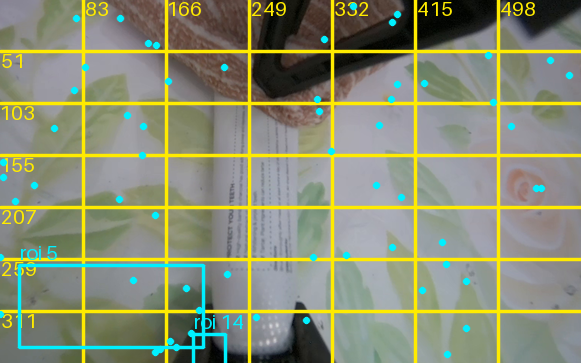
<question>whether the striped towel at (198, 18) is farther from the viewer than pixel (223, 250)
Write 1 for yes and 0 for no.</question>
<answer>1</answer>
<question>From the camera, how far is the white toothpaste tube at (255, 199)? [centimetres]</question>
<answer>Looking through the camera, the white toothpaste tube at (255, 199) is about 9.7 centimetres away.</answer>
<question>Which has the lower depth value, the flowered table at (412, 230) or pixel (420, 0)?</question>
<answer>Of the flowered table at (412, 230) and pixel (420, 0), the one in front from the camera's view is pixel (420, 0).</answer>
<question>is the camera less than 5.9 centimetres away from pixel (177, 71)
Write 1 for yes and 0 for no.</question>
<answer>0</answer>
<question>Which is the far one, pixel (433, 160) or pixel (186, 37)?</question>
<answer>Comparing how far pixel (433, 160) and pixel (186, 37) are from the camera, the farther is pixel (433, 160).</answer>
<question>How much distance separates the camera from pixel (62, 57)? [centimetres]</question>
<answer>The camera is separated from pixel (62, 57) by 10.6 centimetres.</answer>
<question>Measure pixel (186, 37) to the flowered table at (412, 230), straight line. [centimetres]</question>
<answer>Measured in 3D, the distance from pixel (186, 37) to the flowered table at (412, 230) is 13.7 centimetres.</answer>
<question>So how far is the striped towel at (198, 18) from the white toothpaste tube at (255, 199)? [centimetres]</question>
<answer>Measured in 3D, the distance from the striped towel at (198, 18) to the white toothpaste tube at (255, 199) is 8.2 centimetres.</answer>
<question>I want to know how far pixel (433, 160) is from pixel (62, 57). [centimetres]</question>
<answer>Measured in 3D, the distance from pixel (433, 160) to pixel (62, 57) is 19.8 centimetres.</answer>
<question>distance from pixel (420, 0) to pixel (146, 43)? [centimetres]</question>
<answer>The segment joining pixel (420, 0) and pixel (146, 43) has a length of 12.1 centimetres.</answer>
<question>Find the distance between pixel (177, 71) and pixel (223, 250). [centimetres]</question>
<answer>The actual distance between pixel (177, 71) and pixel (223, 250) is close to 8.9 centimetres.</answer>
